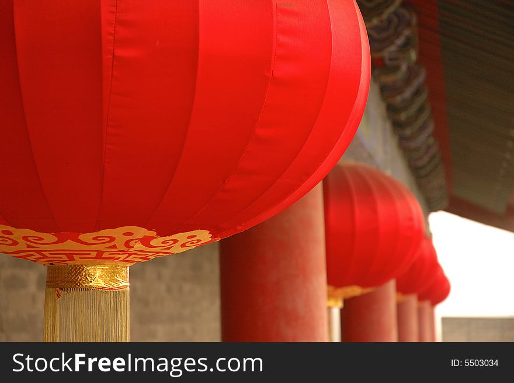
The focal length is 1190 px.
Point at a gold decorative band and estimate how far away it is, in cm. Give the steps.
Position in the image: (87, 276)
Edge pixels: (46, 276), (128, 277)
Apparent span = √((128 - 46)² + (277 - 276)²) = 82 px
Real span ≈ 27.7 cm
Depth = focal length · real span / apparent span = 1190 · 27.7 / 82 = 402.0 cm
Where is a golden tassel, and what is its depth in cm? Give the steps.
Position in the image: (86, 303)
Edge pixels: (44, 306), (128, 301)
Apparent span = √((128 - 44)² + (306 - 301)²) = 84 px
Real span ≈ 28.5 cm
Depth = focal length · real span / apparent span = 1190 · 28.5 / 84 = 403.8 cm
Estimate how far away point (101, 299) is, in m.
4.051
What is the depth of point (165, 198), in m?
3.639
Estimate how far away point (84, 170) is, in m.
3.497
